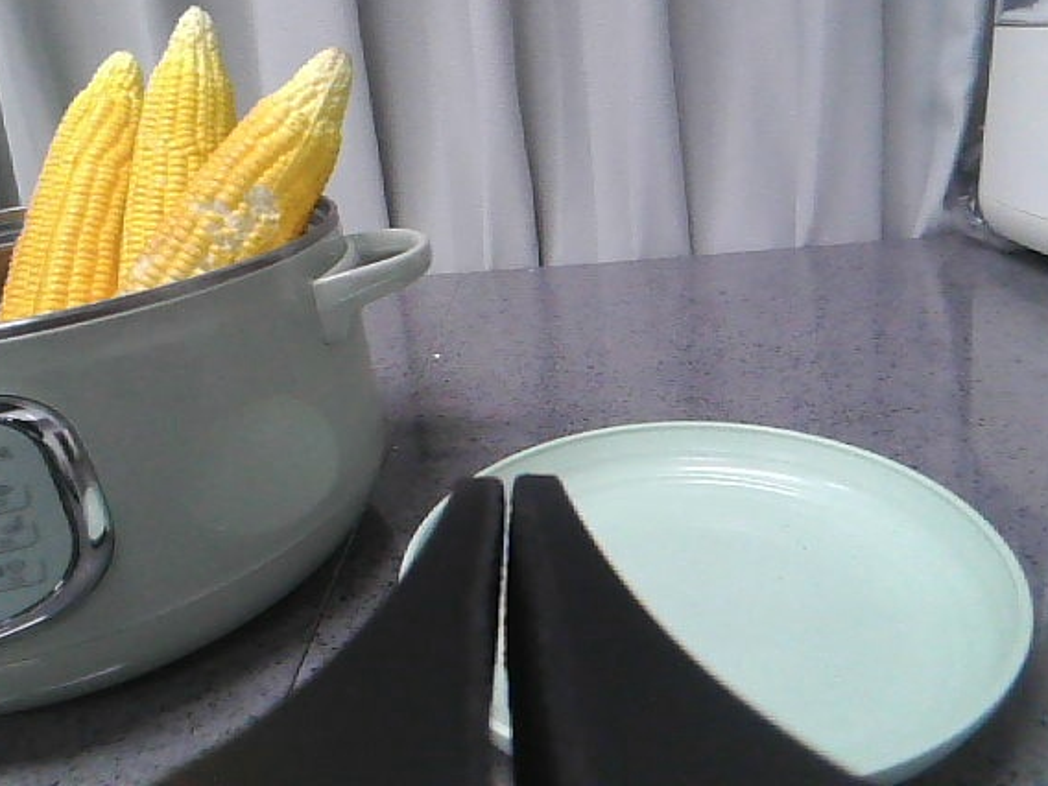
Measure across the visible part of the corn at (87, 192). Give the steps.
Actual size: about 3.9 cm
Opposite edges: (38, 179), (122, 202)
Apparent size = sqrt((122 - 38)^2 + (202 - 179)^2) = 87 px
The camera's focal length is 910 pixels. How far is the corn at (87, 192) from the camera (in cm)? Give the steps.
Distance = focal length * actual size / apparent size = 910 * 3.9 / 87 = 40.8 cm
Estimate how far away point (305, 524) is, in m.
0.324
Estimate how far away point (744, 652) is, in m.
0.291
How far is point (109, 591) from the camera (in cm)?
27.4
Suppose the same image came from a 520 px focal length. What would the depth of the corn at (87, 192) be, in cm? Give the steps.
Distance = focal length * actual size / apparent size = 520 * 3.9 / 87 = 23.3 cm
